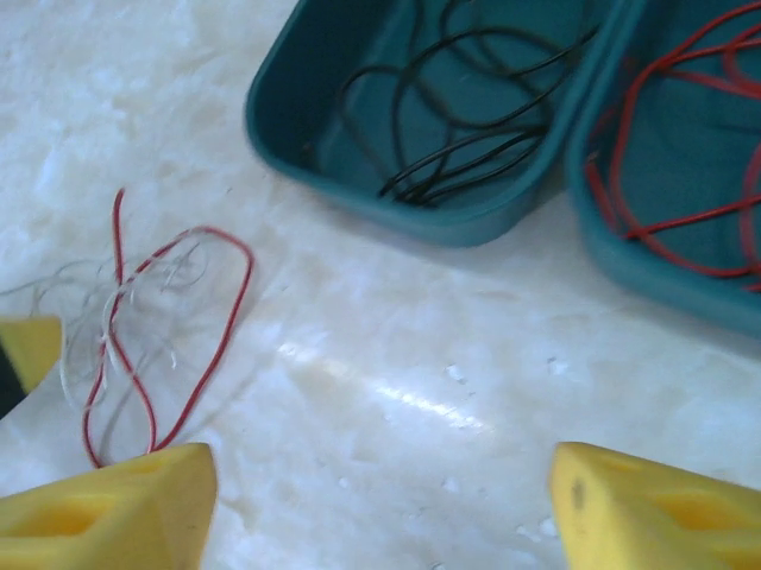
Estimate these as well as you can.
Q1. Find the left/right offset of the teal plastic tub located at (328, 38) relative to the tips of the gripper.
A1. Left: 3.1 cm.

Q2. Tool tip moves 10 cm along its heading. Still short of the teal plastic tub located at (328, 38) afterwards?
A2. Yes.

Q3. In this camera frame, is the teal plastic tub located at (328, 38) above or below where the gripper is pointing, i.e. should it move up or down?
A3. Up.

